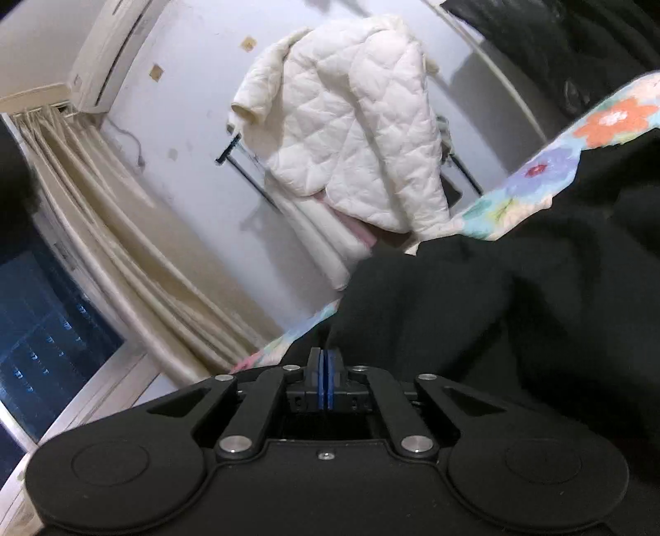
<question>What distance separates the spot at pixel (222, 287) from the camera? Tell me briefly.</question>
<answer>134 cm or so.</answer>
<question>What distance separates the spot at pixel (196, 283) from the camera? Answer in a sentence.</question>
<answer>The spot at pixel (196, 283) sits about 120 cm away.</answer>
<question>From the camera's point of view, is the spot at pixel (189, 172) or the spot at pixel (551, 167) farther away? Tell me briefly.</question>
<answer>The spot at pixel (189, 172), by depth.</answer>
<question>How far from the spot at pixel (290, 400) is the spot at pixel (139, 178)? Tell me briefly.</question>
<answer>Straight line: 169 cm.</answer>
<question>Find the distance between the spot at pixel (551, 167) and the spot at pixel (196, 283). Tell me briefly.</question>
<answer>Close to 124 cm.</answer>
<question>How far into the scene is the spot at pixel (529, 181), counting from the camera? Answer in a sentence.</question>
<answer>It's roughly 39 cm from the lens.</answer>
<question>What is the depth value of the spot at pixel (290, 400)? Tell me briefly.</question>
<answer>Close to 9 cm.</answer>
